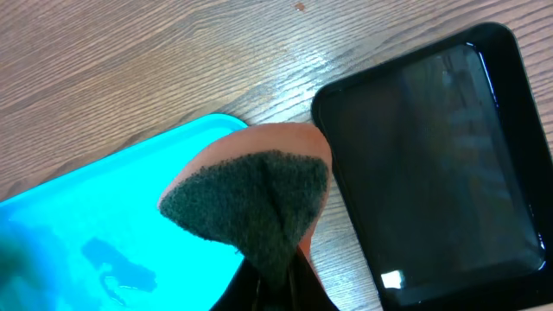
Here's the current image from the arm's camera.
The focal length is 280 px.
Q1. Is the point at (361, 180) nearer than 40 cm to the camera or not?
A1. yes

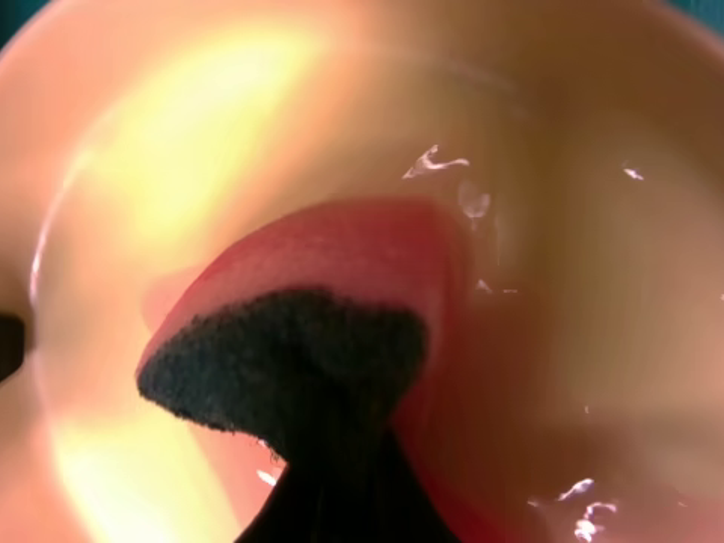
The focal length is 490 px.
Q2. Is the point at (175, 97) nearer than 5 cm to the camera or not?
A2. no

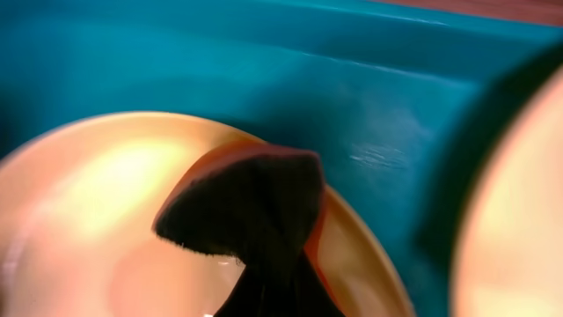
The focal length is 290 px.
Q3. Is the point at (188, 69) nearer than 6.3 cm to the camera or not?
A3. no

